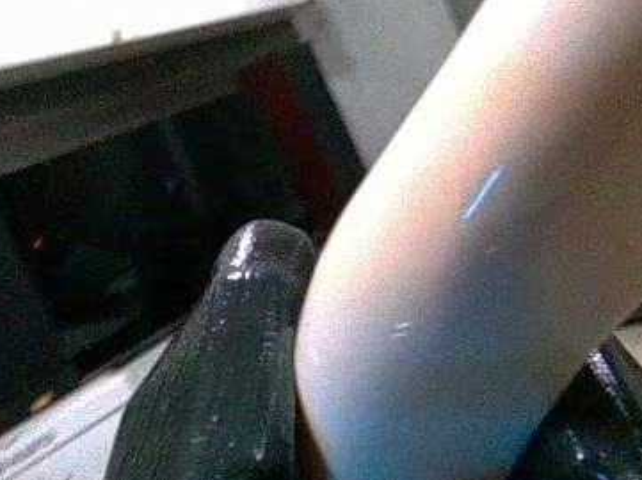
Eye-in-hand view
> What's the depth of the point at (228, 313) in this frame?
6.7 centimeters
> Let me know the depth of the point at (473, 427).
6.2 centimeters
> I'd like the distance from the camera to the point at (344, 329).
6.1 centimeters
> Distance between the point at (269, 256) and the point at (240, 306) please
1.0 centimeters
